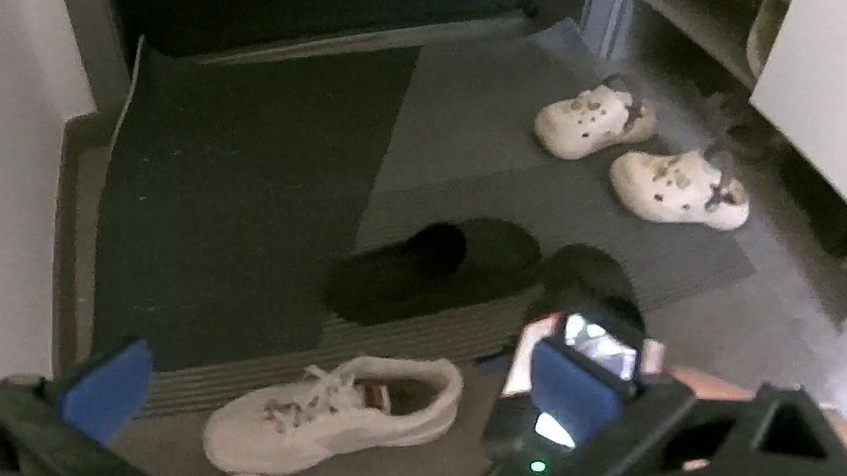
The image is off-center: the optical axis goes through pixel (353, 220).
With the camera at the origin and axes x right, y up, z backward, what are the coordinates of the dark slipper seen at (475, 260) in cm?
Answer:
(15.2, -7.8, -71.3)
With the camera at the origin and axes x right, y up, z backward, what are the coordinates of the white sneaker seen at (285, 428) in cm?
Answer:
(-6.5, -22.8, -54.4)
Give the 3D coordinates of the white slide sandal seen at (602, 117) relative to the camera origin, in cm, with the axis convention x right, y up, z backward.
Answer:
(41.8, 13.4, -90.8)
